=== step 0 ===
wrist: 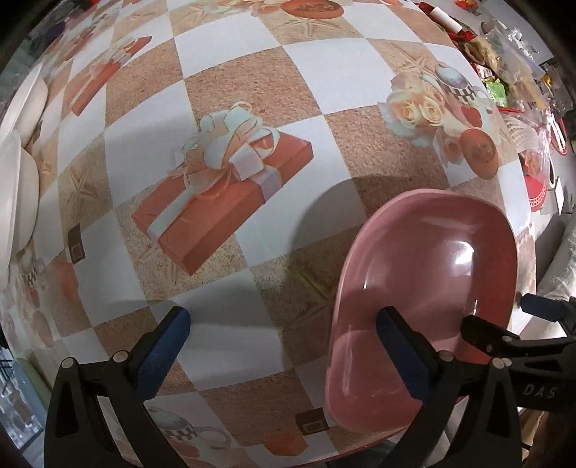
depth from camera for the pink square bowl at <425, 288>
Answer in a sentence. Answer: From the lens, the pink square bowl at <425, 288> is about 0.104 metres away.
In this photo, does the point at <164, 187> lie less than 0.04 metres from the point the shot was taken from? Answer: no
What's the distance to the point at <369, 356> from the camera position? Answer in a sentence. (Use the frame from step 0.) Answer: The image puts the point at <369, 356> at a depth of 0.104 metres.
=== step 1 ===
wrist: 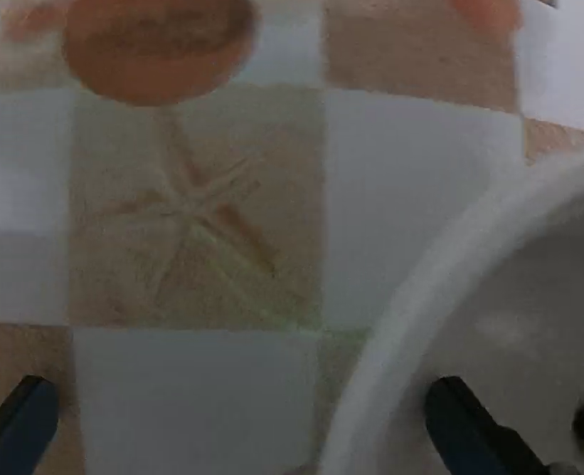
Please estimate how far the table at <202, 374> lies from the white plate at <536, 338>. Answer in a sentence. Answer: The straight-line distance between the table at <202, 374> and the white plate at <536, 338> is 0.103 metres.
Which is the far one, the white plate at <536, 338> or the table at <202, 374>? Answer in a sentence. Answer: Of the white plate at <536, 338> and the table at <202, 374>, the one with the larger depth is the white plate.
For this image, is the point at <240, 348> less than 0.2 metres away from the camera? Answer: yes
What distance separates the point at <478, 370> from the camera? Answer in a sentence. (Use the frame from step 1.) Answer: The depth of the point at <478, 370> is 0.118 metres.
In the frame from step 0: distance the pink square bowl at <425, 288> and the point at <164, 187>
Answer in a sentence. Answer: The distance from the pink square bowl at <425, 288> to the point at <164, 187> is 0.149 metres.
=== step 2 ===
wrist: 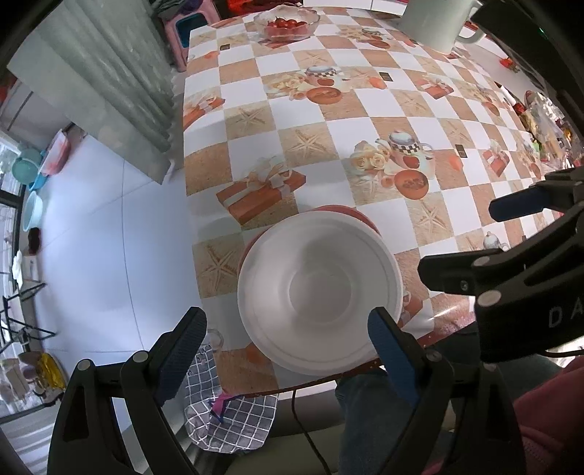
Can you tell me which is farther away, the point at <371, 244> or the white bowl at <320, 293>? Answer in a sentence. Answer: Seen from the camera, of the point at <371, 244> and the white bowl at <320, 293> the further one is the white bowl at <320, 293>.
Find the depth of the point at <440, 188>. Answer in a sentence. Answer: The scene depth at the point at <440, 188> is 0.225 metres.
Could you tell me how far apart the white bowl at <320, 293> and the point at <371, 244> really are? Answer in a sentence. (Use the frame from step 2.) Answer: The direct distance between the white bowl at <320, 293> and the point at <371, 244> works out to 0.072 metres.
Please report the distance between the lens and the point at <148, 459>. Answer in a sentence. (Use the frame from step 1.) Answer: The point at <148, 459> is at a depth of 0.098 metres.
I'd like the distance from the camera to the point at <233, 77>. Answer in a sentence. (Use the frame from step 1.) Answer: The scene depth at the point at <233, 77> is 0.098 metres.
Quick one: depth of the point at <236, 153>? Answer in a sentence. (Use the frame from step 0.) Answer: The scene depth at the point at <236, 153> is 0.096 metres.
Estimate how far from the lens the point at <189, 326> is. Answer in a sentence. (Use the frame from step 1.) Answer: The point at <189, 326> sits 0.099 metres from the camera.
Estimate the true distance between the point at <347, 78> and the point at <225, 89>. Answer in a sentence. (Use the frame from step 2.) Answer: The distance from the point at <347, 78> to the point at <225, 89> is 0.177 metres.
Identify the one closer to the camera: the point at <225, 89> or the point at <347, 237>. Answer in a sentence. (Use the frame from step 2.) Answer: Of the point at <225, 89> and the point at <347, 237>, nearest the camera position is the point at <347, 237>.
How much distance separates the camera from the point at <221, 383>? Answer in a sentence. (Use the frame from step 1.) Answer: The estimated depth of the point at <221, 383> from the camera is 0.101 metres.
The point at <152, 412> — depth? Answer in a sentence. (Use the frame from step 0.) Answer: The depth of the point at <152, 412> is 0.102 metres.
